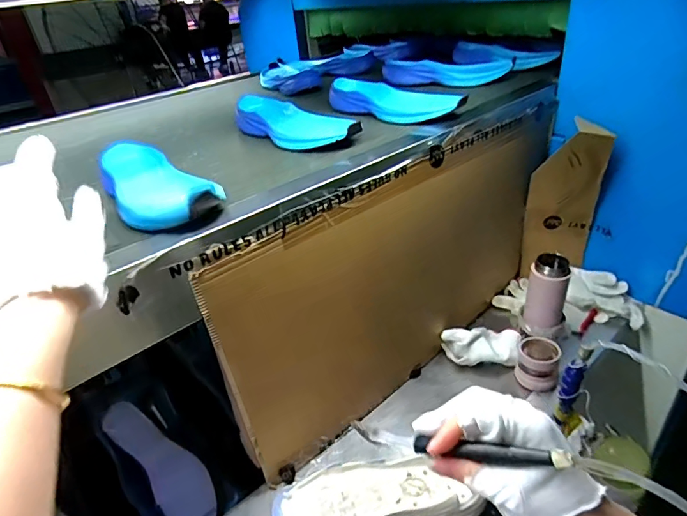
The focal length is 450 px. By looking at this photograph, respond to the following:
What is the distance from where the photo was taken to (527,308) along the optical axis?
844 millimetres

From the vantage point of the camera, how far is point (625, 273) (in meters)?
0.97

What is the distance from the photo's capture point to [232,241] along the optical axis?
19.09 inches

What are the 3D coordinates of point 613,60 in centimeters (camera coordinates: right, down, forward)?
(47.4, -34.5, 79.3)

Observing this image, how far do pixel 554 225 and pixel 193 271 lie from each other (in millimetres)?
762

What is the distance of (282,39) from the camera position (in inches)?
56.43

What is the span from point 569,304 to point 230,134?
74.4 cm

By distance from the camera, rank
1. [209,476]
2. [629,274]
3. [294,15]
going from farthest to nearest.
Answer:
[294,15] > [629,274] > [209,476]

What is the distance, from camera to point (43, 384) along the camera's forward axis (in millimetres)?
282

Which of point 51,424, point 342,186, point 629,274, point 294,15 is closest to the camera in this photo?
point 51,424

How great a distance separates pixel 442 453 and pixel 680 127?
2.453 ft

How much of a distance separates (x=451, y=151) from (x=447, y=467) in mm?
487

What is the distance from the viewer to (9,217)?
1.158 feet

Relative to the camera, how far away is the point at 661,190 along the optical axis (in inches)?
33.38

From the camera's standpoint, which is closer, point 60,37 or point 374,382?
point 374,382

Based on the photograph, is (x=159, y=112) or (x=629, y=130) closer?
(x=629, y=130)

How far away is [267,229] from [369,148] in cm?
22.0

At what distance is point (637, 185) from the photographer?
87.5 cm

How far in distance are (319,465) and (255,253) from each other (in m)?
0.38

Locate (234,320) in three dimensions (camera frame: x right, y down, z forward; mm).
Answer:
(-126, 72, 525)

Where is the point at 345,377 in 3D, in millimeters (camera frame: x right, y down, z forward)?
(3, 189, 719)

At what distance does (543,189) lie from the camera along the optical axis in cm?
88.8

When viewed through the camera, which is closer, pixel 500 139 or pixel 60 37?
pixel 500 139
